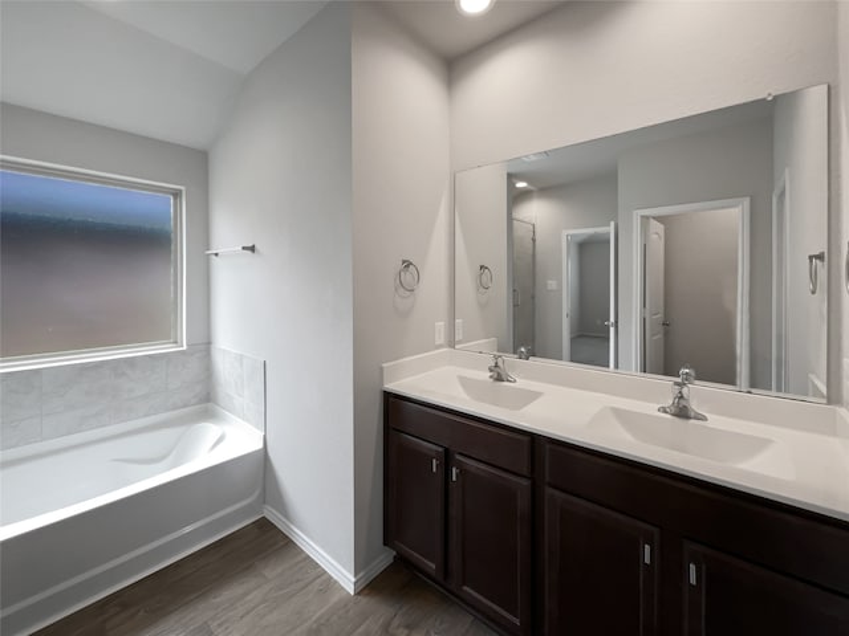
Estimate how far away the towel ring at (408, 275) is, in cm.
188.2
